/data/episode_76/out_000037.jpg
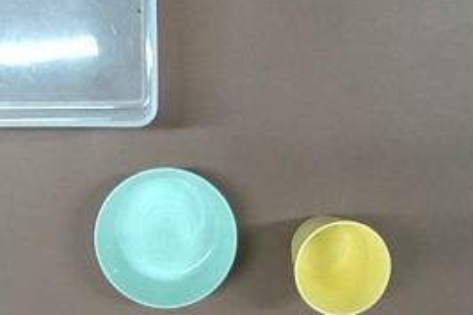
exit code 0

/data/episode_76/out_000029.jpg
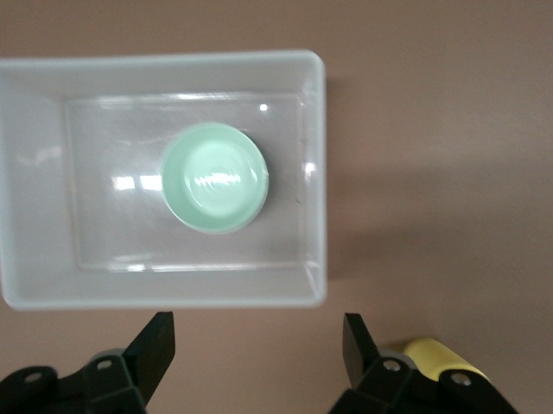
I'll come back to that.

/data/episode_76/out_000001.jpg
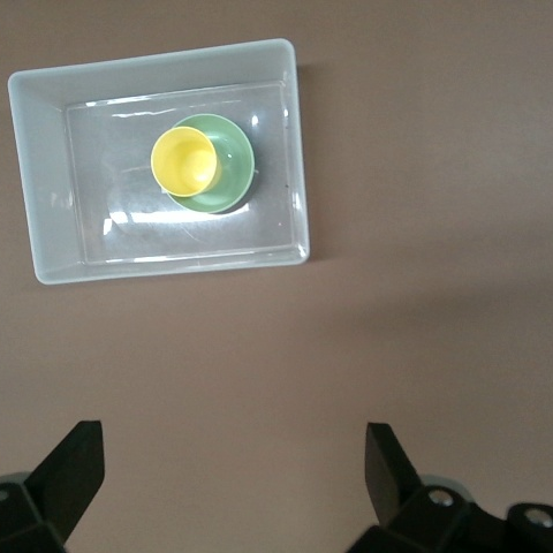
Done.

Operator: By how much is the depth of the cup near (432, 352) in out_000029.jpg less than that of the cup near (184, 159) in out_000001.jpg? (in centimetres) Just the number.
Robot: 12.4
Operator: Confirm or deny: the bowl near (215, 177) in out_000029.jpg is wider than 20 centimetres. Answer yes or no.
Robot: no
